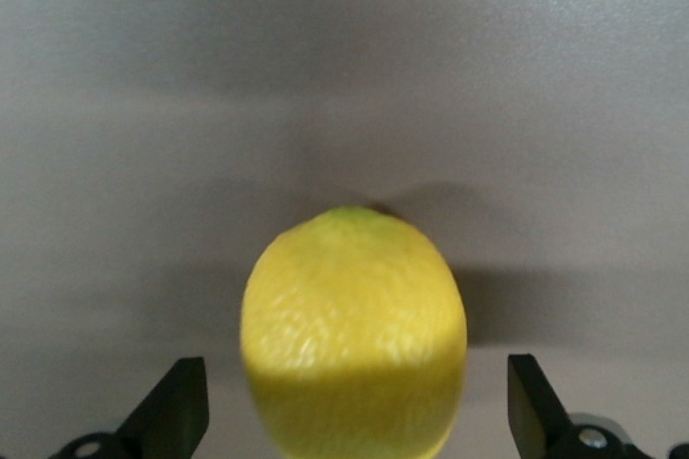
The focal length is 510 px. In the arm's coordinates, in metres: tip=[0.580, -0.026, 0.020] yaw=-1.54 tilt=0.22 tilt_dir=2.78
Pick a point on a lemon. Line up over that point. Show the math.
Lemon: pixel (355, 314)
Where the gripper would land: (358, 362)
Error right in the image ≈ 0.004 m
Error up in the image ≈ 0.035 m
Image right, in the arm's axes = (cos(yaw), sin(yaw)) = (cos(-1.54), sin(-1.54)) = (0.031, -1.000)
Image up, in the arm's axes = (-sin(yaw), cos(yaw)) = (1.000, 0.031)
Move = error right × image right + error up × image up = 0.004 × (0.031, -1.000) + 0.035 × (1.000, 0.031) = (0.035, -0.003) m
Target = tip + move = (0.580, -0.026) + (0.035, -0.003) = (0.615, -0.029) m
Distance to move = √(0.035² + (-0.003)²) = 0.035 m
Lined up before moving (within 0.02 m)? 0.035 ≥ 0.02, so no
